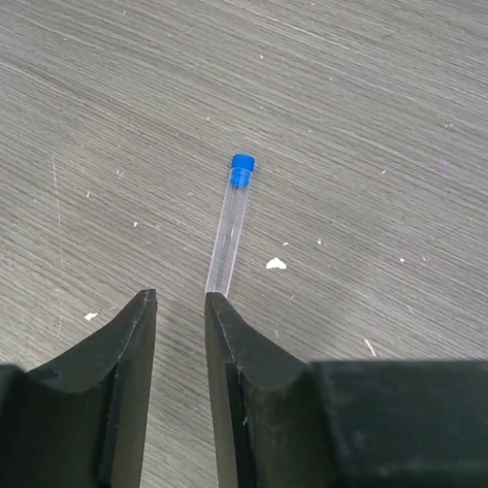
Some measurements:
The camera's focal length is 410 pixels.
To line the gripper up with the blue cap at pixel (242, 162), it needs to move 1.3 inches right.
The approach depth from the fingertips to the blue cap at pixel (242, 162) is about 4.0 inches.
